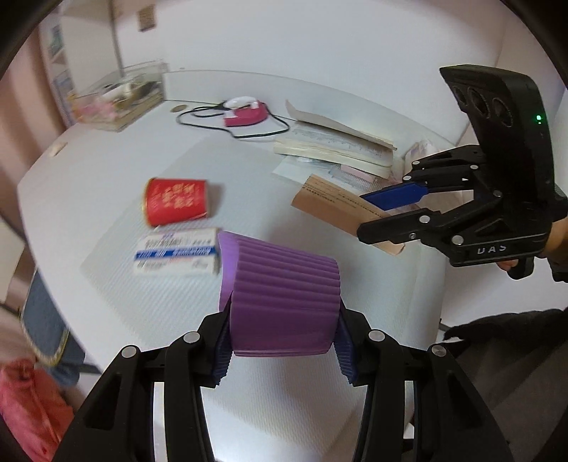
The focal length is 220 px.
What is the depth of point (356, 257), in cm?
26.5
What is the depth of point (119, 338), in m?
0.192
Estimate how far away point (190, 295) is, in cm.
22.9
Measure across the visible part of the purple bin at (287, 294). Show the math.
True size ~ 5.1 cm
Edge pixels: (279, 245), (280, 356)
Apparent size = sqrt((280 - 279)**2 + (356 - 245)**2) = 111 px
